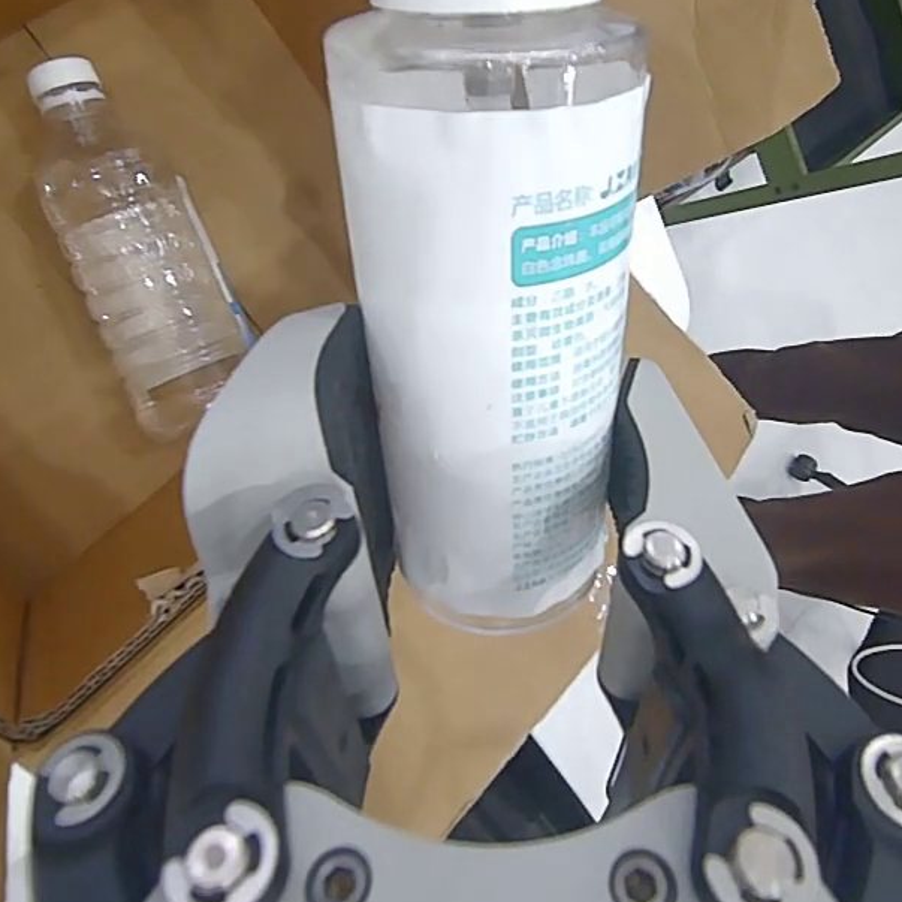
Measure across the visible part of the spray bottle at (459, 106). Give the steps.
True size: about 3.7 cm
Opposite edges: (331, 106), (645, 106)
Size in pixels = 645 - 331 = 314 px
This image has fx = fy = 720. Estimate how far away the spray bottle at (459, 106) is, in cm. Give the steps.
Depth = focal length * true size / size in pixels = 720 * 3.7 / 314 = 8.5 cm
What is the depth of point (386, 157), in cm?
8.2
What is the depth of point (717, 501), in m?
0.10
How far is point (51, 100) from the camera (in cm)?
31.5
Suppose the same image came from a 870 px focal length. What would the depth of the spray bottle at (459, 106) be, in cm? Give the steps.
Depth = focal length * true size / size in pixels = 870 * 3.7 / 314 = 10.3 cm
